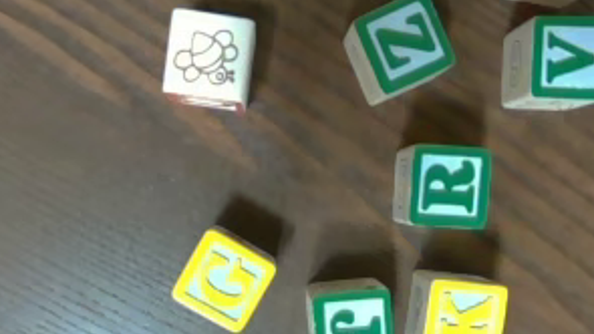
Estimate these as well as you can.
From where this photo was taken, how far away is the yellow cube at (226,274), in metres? 0.246 metres.
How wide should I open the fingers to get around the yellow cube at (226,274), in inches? About 1.2 inches, judging by the image.
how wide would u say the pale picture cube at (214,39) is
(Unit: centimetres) 3.1 centimetres
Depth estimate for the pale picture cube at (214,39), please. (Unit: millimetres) I'd say 236 millimetres.
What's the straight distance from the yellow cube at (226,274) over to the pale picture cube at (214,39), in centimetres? I'd say 8.6 centimetres.
